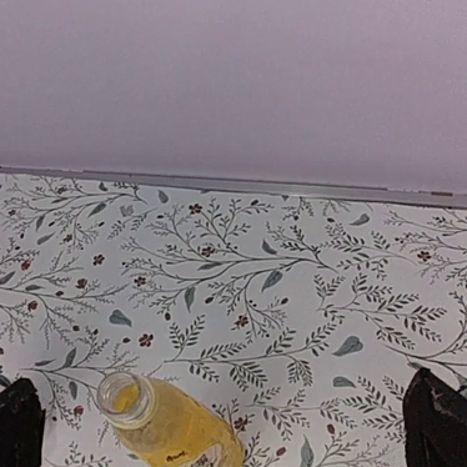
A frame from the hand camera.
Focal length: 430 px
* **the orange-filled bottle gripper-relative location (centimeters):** left: 3.2; down: 11.4; forward: 7.0
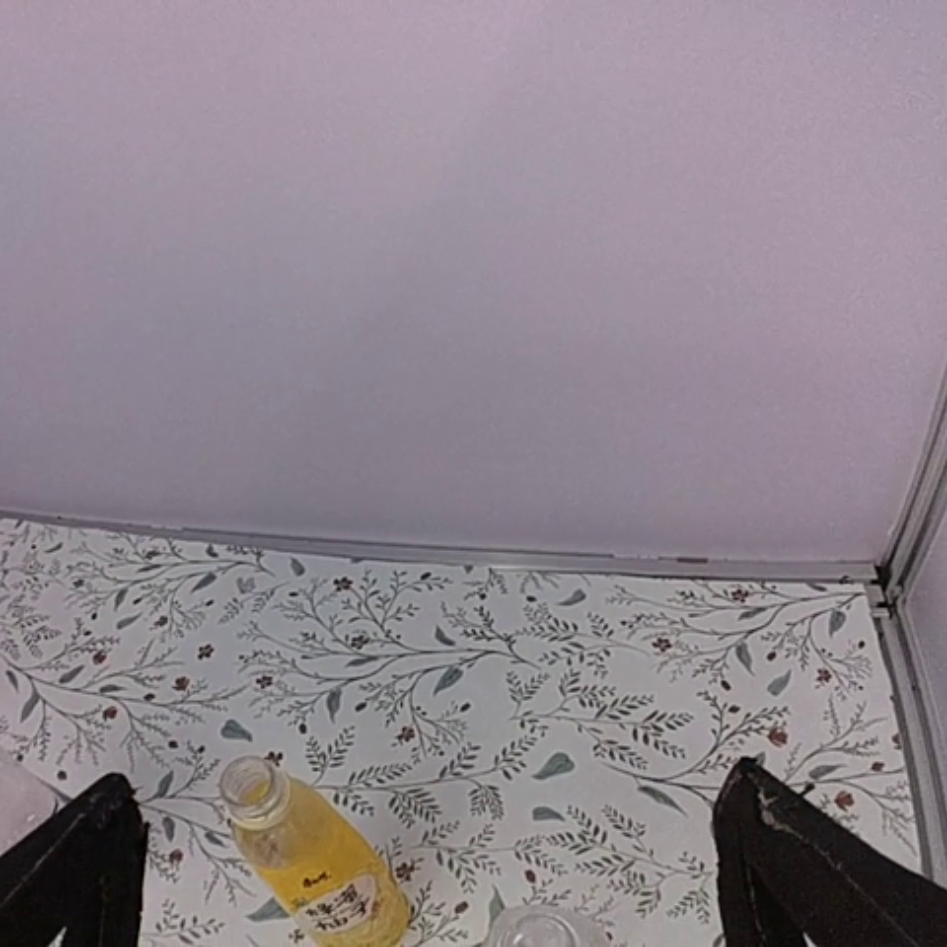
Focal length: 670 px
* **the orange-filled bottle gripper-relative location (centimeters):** left: 4.1; down: 21.0; forward: 10.4
